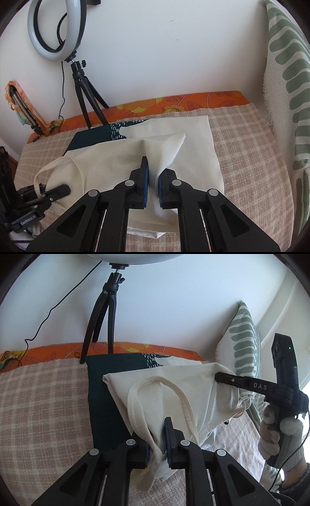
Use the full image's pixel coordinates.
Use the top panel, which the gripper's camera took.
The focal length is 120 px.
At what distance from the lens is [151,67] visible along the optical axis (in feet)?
0.988

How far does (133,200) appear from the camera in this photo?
0.065 m

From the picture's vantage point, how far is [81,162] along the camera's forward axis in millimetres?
162

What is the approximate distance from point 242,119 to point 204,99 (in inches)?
5.49

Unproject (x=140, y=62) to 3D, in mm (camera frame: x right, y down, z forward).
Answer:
(-34, -179, 289)

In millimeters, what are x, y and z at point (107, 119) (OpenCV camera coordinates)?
(-146, -29, 364)

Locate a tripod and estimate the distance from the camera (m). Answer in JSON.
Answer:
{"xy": [85, 91], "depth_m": 0.253}

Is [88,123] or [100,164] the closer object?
[100,164]

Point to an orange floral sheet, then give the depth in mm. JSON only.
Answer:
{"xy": [174, 102], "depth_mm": 359}

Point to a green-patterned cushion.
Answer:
(286,87)

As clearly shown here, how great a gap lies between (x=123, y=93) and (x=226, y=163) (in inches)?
13.67

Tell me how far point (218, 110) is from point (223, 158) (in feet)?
0.483

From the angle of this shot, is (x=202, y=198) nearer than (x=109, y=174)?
Yes

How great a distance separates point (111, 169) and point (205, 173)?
0.449 ft

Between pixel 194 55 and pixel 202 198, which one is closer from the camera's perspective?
pixel 202 198

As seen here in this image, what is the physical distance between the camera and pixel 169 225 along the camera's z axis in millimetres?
85

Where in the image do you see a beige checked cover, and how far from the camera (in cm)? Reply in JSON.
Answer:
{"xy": [242, 147], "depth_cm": 21.9}

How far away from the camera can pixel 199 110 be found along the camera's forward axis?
0.304 metres

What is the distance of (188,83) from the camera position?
346 millimetres

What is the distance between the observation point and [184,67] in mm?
302

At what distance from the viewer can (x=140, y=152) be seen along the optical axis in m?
0.136
